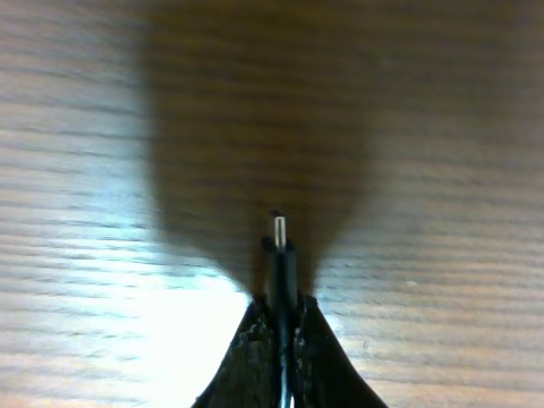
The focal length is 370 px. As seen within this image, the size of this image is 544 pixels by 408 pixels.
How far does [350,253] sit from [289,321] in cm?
2.3

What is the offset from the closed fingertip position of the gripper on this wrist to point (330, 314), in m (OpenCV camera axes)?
(0.016, -0.003, 0.008)

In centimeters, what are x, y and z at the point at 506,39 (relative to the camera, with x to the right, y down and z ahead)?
(4.8, -3.4, 7.4)

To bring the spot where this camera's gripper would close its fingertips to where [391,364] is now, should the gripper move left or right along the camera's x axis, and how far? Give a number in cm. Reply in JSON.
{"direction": "right", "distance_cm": 3.7}

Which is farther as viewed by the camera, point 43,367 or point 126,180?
point 43,367

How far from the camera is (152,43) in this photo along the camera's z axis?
7.2cm

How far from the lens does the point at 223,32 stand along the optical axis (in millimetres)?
71

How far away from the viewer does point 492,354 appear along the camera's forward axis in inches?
4.46

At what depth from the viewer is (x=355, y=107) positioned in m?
0.079

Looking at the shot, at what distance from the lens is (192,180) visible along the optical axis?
0.276ft

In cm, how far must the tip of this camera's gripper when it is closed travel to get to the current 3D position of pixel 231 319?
1.4

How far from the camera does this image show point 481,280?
0.101 m

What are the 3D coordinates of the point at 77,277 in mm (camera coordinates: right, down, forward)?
(-50, 19, 94)

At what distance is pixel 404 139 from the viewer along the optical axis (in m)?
0.083

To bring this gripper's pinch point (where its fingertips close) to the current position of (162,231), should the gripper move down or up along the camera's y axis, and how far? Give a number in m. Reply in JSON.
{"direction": "up", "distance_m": 0.028}

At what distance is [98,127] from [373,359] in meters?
0.099

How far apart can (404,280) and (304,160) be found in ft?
0.147

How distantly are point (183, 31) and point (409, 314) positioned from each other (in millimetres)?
93

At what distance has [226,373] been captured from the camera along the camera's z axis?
0.067 m

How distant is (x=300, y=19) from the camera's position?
0.071 m

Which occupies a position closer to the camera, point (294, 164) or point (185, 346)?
point (294, 164)

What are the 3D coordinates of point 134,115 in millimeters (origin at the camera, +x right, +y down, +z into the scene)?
(-29, -19, 77)

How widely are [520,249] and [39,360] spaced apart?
0.452 ft

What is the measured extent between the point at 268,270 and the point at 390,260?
33mm

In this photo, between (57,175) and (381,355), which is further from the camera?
(381,355)
